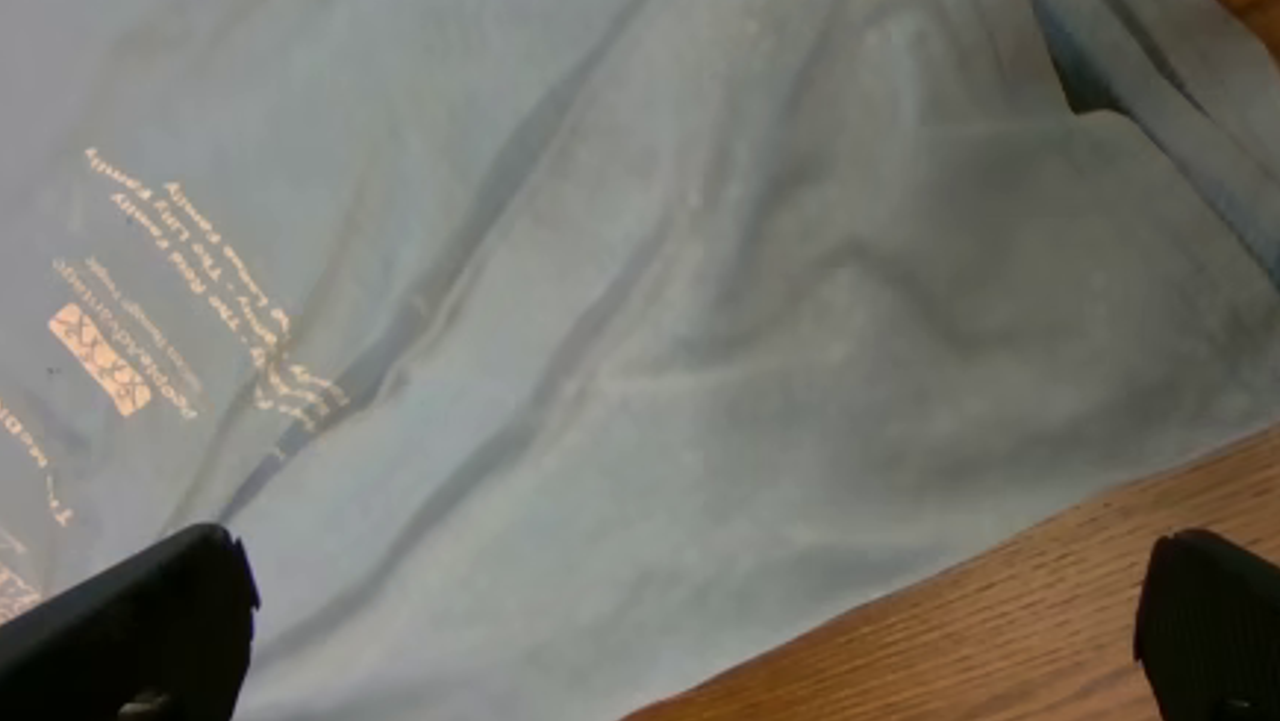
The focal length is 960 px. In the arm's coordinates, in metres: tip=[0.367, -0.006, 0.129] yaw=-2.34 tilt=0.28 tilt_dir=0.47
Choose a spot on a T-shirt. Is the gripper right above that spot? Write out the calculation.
T-shirt: at (542, 157)
Where the gripper would land: (852, 189)
Gap right in the picture ~ -0.078 m
Gap up in the picture ~ 0.001 m
Picture right, in the arm's axes = (cos(yaw), sin(yaw)) = (cos(-2.34), sin(-2.34)) = (-0.696, -0.718)
Picture up, in the arm's axes = (-sin(yaw), cos(yaw)) = (0.718, -0.696)
Move = gap right * picture right + gap up * picture up = -0.078 * (-0.696, -0.718) + 0.001 * (0.718, -0.696) = (0.055, 0.055) m
Target = tip + move = (0.367, -0.006) + (0.055, 0.055) = (0.422, 0.049) m
Length of the move = sqrt(0.055**2 + 0.055**2) = 0.078 m
Lined up (within 0.02 m)? 0.078 >= 0.02, so no
